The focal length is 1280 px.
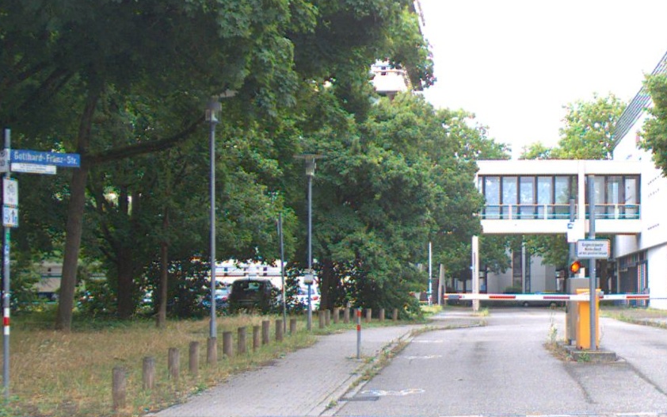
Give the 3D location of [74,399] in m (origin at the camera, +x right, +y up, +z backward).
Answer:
(-3.31, -2.33, -16.71)

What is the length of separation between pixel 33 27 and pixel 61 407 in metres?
6.18

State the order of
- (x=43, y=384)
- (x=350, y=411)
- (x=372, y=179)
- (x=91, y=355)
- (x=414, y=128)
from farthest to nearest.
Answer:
(x=414, y=128), (x=372, y=179), (x=91, y=355), (x=43, y=384), (x=350, y=411)

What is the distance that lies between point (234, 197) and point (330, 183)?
733cm

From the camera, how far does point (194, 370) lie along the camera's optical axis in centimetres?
1954

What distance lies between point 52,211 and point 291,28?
17047 mm

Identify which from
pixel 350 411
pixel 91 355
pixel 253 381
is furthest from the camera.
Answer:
pixel 91 355

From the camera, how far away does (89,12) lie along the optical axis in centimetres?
1830

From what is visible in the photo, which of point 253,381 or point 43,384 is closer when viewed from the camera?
point 43,384

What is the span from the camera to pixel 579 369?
20.2m

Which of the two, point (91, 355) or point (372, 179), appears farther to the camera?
point (372, 179)

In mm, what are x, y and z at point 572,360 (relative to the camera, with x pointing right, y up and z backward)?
(4202, -2540, -22218)

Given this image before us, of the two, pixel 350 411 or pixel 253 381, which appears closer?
pixel 350 411

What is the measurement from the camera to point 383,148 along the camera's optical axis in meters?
44.4

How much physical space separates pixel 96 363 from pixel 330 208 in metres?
22.6

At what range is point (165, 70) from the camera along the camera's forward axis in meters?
22.3

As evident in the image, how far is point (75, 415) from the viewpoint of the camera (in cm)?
1507

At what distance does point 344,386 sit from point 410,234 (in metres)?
25.8

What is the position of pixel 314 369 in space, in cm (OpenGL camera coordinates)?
(-32, -255, -2125)

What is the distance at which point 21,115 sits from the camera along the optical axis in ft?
70.0

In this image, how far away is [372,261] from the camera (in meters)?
42.3

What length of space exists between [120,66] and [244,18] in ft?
18.4

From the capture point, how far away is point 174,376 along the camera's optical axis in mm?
18059
